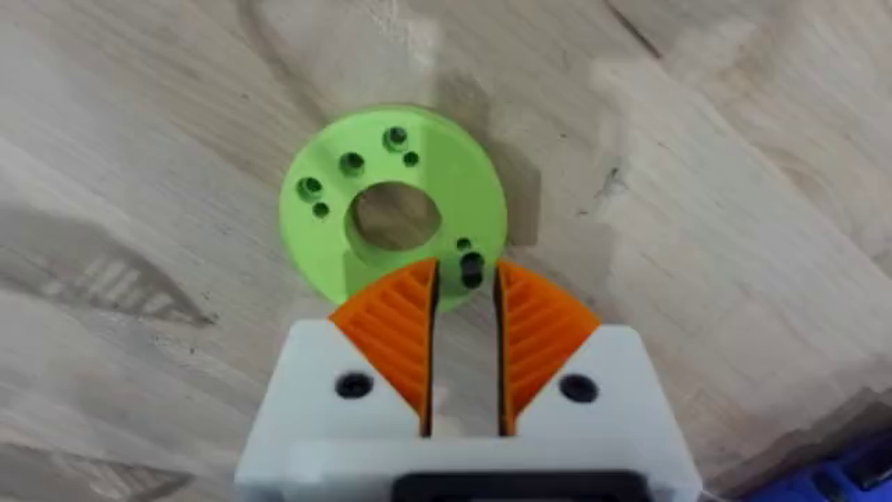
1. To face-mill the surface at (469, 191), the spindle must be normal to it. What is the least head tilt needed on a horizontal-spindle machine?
Approximately 18 deg.
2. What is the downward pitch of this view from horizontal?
Approximately 64 deg.
